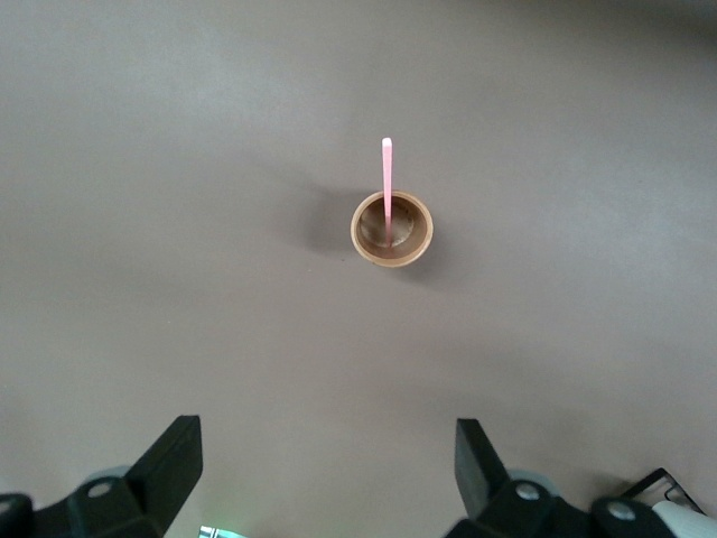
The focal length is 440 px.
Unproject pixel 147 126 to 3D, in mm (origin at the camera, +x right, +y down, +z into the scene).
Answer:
(-274, -185, 551)

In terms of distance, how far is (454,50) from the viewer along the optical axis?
1.721 feet

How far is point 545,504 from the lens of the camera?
0.100 metres

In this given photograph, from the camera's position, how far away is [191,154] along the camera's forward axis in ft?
1.824

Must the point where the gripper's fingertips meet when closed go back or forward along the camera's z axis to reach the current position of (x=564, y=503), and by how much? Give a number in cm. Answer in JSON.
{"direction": "back", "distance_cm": 5.7}

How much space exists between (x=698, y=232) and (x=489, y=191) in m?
0.279

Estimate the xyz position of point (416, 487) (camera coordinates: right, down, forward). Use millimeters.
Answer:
(81, 319, 637)

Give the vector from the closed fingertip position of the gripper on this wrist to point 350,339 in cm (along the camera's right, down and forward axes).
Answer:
(-0.5, 3.4, 43.3)

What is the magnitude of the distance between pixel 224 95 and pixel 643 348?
64.7 centimetres

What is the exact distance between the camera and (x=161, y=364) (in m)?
0.612

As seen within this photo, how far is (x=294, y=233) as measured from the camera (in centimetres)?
57.2

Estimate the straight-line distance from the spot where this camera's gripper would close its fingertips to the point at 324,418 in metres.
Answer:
0.483

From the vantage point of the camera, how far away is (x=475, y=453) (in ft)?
0.404

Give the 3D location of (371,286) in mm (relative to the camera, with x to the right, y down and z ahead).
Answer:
(13, 21, 582)

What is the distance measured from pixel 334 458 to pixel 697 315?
0.539 m

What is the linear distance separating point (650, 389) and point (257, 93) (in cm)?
66.1

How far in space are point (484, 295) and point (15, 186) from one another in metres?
0.641

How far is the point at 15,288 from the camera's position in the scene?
596 millimetres

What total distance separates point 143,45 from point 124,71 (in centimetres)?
4.0

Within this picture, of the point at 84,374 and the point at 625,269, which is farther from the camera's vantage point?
the point at 84,374

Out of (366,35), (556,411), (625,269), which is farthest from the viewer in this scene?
(556,411)

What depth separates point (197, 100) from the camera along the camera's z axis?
54.4cm

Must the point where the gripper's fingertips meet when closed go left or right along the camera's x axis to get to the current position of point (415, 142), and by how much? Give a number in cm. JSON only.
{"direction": "right", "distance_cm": 7.8}

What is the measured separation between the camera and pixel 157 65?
537 mm

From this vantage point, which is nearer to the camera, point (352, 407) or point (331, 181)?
point (331, 181)

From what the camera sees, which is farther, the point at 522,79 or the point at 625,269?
the point at 625,269

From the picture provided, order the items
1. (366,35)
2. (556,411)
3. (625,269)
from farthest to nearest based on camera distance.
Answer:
(556,411)
(625,269)
(366,35)
